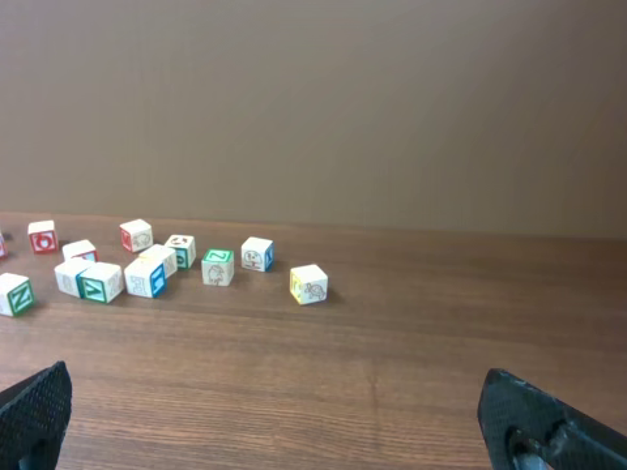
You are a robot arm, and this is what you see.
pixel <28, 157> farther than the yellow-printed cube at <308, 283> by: 14.4 centimeters.
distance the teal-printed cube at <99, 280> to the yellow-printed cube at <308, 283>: 21.5 centimeters.
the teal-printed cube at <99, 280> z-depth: 41.5 centimeters.
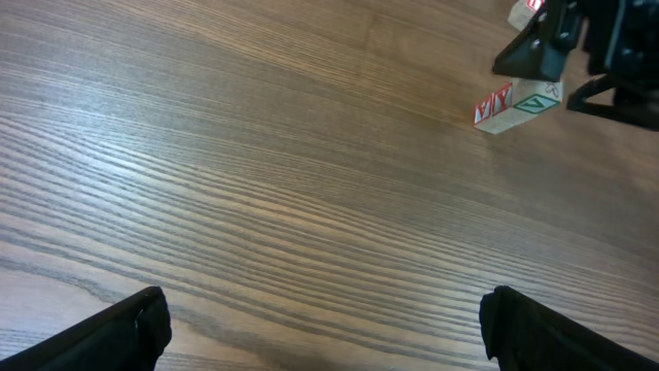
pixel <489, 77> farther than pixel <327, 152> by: 6.9 centimeters.
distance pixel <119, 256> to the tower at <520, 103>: 37.4 centimeters.
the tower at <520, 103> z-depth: 31.1 centimeters.
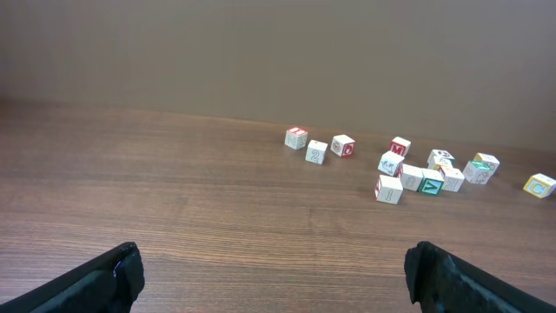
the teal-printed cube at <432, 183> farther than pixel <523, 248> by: 7.6 centimeters.
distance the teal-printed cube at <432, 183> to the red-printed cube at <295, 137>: 23.9 centimeters.
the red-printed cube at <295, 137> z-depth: 52.3 centimeters.
